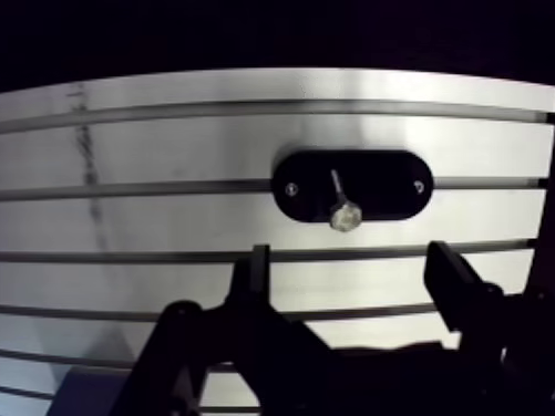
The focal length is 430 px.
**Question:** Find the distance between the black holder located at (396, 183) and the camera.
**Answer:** about 26.0cm

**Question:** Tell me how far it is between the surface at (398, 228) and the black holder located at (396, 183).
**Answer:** about 4.0cm

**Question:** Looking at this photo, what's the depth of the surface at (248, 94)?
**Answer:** about 25.2cm

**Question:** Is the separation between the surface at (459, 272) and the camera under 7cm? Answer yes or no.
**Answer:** no

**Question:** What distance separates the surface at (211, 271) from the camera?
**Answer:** about 29.1cm

